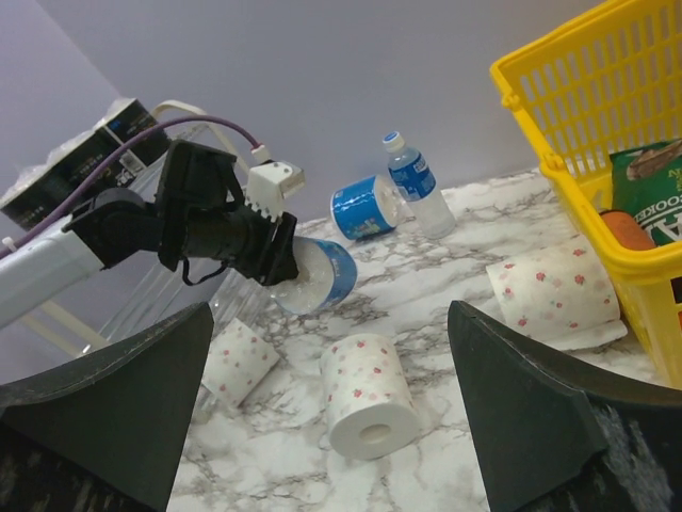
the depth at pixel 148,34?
855 millimetres
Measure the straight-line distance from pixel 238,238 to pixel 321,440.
311 millimetres
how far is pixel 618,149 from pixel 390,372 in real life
494 millimetres
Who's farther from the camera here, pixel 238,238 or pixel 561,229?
Pixel 561,229
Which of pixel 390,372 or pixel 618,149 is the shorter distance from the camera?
Pixel 390,372
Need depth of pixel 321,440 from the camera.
591 millimetres
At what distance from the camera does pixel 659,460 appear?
53 millimetres
